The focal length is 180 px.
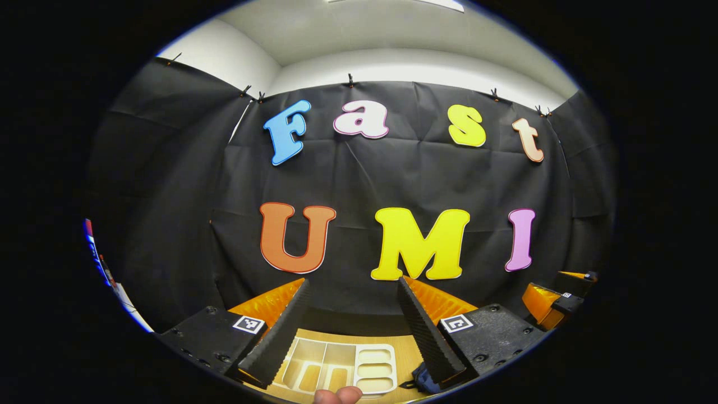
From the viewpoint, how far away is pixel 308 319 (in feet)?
1.787

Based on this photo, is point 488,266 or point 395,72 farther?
point 395,72

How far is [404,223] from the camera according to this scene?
55.0 centimetres

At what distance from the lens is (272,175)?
631 mm

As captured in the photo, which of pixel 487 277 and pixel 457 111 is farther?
pixel 457 111

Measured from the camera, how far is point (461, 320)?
0.059 m

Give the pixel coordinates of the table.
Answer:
(404,350)

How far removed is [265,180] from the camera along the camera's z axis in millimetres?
631

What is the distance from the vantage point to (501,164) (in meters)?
0.520

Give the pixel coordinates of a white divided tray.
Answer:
(342, 371)

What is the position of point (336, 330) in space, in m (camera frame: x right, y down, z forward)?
(-0.087, 0.582, 0.541)

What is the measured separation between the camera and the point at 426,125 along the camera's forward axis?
23.28 inches

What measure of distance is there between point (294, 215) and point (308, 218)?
0.179 feet

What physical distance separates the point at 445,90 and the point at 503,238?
0.762m

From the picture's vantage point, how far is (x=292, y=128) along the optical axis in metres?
0.660

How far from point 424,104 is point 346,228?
0.646 m

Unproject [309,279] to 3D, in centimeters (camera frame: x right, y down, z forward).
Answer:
(-16.8, 29.9, 55.1)

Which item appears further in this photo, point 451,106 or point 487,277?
point 451,106

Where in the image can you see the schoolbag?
[423, 381]

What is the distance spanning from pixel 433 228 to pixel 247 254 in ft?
2.250
